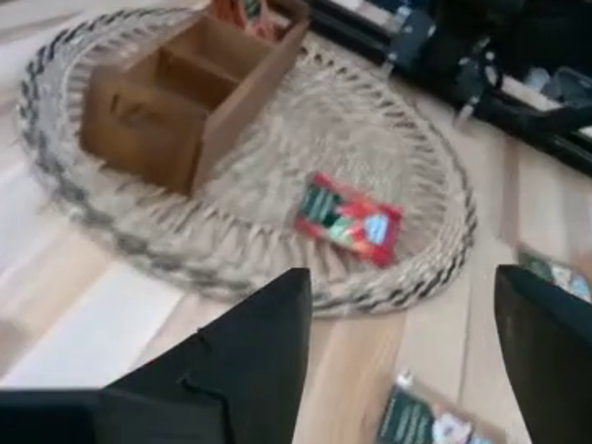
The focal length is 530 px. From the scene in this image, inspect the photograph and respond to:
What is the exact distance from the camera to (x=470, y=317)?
375 millimetres

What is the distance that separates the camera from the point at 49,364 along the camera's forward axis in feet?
0.871

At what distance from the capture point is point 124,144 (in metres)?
0.348

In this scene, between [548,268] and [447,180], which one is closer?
[548,268]

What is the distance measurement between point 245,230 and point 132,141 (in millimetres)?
90

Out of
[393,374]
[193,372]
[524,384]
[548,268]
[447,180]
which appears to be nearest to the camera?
[193,372]

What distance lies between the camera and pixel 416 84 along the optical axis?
0.616 metres

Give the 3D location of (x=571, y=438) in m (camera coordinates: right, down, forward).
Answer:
(0.040, 0.032, 0.073)

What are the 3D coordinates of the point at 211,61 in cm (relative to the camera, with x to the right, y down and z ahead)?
(-7.1, -13.8, 45.9)

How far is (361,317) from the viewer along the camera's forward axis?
0.344 meters

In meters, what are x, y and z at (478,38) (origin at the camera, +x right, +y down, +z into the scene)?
(0.208, -0.209, 0.573)

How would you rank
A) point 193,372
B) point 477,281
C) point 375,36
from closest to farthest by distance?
point 193,372
point 477,281
point 375,36

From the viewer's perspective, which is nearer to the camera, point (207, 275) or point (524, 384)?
point (524, 384)

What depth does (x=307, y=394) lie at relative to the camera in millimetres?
294

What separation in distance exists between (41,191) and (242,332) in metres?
0.297

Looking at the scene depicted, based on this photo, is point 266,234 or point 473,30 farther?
point 473,30

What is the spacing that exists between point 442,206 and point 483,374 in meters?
0.159

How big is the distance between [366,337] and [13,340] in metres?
0.190

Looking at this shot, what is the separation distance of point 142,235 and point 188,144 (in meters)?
0.062

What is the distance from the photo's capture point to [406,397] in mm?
307

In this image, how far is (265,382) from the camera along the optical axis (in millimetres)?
75

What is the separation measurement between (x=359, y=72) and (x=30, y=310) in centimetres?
42.4

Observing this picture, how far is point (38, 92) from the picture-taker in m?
0.388
